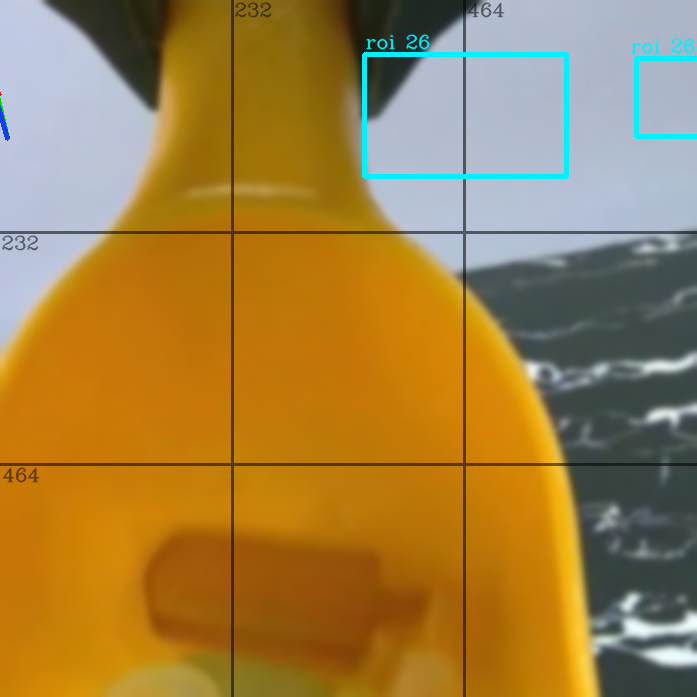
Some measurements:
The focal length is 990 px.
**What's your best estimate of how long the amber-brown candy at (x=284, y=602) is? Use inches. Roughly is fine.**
1 inch

